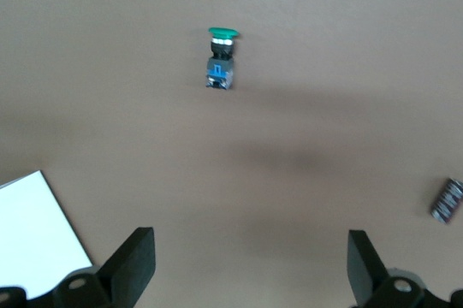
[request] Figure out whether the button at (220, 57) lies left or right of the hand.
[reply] Left
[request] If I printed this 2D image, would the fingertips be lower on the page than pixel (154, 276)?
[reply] No
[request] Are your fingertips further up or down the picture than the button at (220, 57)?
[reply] Down
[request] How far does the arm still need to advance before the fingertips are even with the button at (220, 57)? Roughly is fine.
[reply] 12 inches
